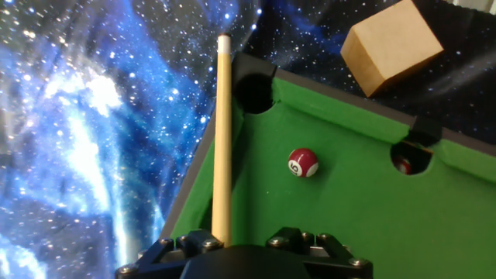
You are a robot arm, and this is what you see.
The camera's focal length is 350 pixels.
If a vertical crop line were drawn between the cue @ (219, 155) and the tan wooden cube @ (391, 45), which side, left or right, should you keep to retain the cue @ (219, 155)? left
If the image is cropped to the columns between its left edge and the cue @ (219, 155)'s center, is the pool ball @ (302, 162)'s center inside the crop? no
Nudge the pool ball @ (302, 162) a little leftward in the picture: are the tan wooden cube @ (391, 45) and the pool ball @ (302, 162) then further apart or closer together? further apart
